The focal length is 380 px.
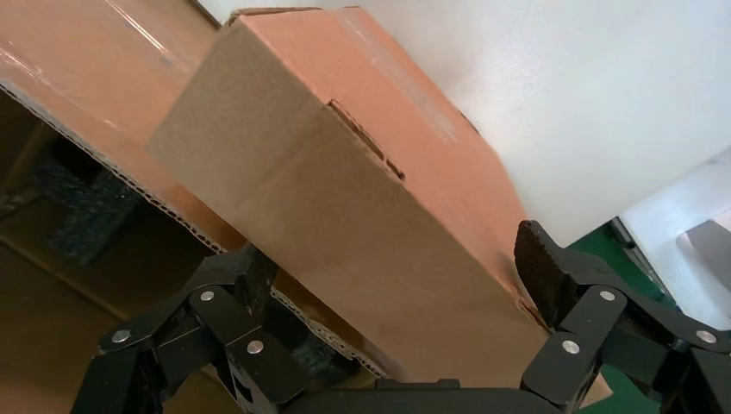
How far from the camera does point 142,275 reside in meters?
0.428

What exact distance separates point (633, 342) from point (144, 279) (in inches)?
18.30

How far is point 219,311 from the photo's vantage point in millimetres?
100

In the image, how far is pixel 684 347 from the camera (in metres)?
0.091

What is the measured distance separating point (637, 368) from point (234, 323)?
10.8 cm

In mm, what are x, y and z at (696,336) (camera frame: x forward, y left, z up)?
(92, -82, -31)

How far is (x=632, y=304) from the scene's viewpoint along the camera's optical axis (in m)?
0.105

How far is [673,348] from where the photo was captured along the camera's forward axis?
93 mm

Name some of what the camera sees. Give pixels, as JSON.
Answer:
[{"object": "carton", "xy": [344, 198]}]

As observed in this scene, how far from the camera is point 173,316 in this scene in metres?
0.101

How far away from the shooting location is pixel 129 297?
411mm

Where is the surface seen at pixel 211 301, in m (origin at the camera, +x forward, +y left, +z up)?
(0.104, 0.043, -0.025)

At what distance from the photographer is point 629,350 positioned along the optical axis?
0.100 m
